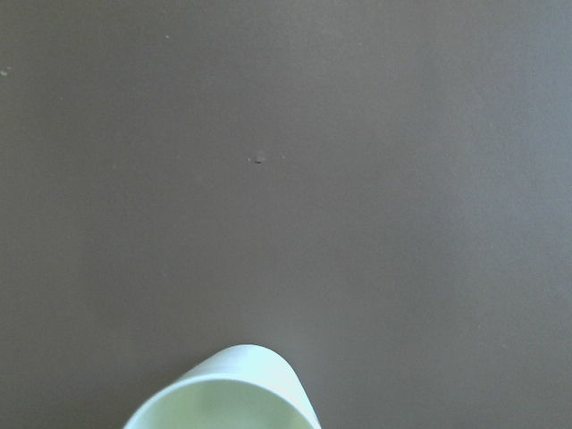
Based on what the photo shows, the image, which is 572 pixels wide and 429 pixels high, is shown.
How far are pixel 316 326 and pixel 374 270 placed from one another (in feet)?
0.140

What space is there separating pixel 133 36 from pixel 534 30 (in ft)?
0.729

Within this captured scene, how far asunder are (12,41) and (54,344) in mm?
167

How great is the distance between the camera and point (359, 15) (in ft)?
0.749

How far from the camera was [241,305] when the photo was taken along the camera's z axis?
21.9cm

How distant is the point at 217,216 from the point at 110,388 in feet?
0.346

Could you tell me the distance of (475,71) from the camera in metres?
0.227

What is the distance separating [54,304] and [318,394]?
0.147 metres

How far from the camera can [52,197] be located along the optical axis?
0.222 m

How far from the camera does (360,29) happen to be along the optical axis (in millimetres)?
228

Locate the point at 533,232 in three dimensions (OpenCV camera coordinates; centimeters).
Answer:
(13.2, 1.1, 22.1)

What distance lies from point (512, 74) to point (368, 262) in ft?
0.428

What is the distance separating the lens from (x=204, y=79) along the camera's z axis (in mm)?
226

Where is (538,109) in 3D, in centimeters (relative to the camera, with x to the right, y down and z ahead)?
(13.7, -5.7, 22.5)

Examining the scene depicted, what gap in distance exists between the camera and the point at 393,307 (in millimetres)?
219

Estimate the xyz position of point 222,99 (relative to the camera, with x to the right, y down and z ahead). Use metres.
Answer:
(-0.035, -0.062, 0.225)

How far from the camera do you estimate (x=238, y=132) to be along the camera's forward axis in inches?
8.82

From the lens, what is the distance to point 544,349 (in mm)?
218
